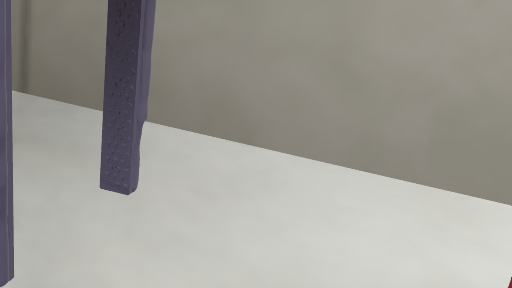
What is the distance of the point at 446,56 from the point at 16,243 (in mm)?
1626

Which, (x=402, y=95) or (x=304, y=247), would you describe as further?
(x=402, y=95)

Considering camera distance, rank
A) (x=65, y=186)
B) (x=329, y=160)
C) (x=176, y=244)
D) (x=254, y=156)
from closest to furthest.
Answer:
(x=176, y=244) → (x=65, y=186) → (x=254, y=156) → (x=329, y=160)

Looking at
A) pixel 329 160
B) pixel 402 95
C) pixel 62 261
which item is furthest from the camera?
pixel 329 160

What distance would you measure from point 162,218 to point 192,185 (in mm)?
74

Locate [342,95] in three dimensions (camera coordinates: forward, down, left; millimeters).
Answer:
(1786, -178, -318)

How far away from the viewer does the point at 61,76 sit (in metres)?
2.050

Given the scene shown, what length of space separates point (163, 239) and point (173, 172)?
0.425ft

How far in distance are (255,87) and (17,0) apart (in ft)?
3.389

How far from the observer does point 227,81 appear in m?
1.879

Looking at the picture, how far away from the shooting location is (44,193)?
37.4 cm

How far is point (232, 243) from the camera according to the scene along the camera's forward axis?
0.347 m

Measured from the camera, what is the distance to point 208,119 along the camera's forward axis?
1.936 metres

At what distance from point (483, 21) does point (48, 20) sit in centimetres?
166.0

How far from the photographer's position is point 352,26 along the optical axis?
1719mm

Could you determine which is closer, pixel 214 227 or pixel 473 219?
pixel 214 227

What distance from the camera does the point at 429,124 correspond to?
5.696 ft

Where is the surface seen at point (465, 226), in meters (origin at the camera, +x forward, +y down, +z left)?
(0.449, 0.076, -0.194)

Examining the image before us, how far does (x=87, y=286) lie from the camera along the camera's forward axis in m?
0.272

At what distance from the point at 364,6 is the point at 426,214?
1.365 meters

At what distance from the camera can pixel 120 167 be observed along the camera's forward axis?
0.797 ft

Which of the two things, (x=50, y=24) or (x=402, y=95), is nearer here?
(x=402, y=95)

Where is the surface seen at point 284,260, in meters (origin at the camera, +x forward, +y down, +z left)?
(0.336, 0.081, -0.020)
